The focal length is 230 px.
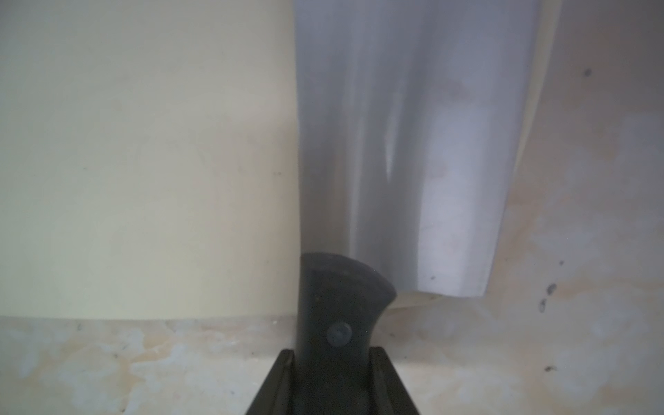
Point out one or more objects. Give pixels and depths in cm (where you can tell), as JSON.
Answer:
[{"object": "knife", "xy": [414, 144]}, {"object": "black handle", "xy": [341, 287], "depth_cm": 7.9}, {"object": "board", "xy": [144, 161], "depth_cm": 7.5}]

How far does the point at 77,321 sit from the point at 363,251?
119 mm

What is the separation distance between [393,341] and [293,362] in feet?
0.134

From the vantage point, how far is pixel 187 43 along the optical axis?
0.218 feet

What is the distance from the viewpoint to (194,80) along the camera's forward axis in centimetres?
6.9

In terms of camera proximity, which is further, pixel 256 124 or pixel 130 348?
pixel 130 348

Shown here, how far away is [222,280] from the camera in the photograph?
0.087m

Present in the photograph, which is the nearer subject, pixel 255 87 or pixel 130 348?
pixel 255 87

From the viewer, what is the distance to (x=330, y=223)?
7.9cm

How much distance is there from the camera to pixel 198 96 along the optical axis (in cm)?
7.0

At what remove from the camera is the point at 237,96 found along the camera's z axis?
70 mm

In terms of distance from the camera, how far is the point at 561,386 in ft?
0.328

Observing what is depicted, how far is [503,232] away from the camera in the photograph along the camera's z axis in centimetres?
8.2

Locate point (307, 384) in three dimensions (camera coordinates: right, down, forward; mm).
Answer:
(-7, 54, 78)

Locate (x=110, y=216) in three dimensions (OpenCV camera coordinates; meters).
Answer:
(-0.076, 0.001, 0.080)

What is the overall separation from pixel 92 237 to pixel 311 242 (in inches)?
3.09

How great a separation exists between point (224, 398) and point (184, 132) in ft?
0.352
